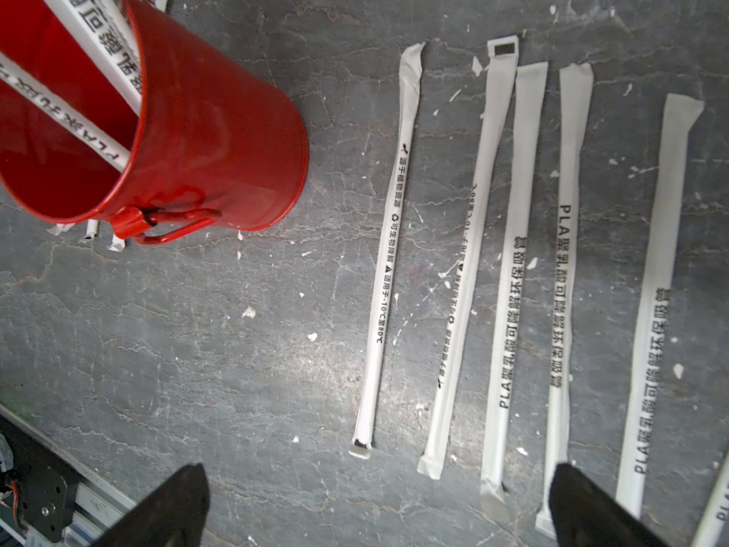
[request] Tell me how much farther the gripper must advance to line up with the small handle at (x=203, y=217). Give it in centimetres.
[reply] 9.9 cm
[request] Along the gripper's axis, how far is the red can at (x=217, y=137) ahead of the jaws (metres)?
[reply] 0.103 m
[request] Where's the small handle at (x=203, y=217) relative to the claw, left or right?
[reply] left
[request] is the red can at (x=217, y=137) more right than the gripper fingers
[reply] no
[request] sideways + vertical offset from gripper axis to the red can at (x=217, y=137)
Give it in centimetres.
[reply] 7.5 cm to the left, then 6.9 cm up
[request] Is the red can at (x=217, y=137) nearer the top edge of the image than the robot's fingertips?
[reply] yes
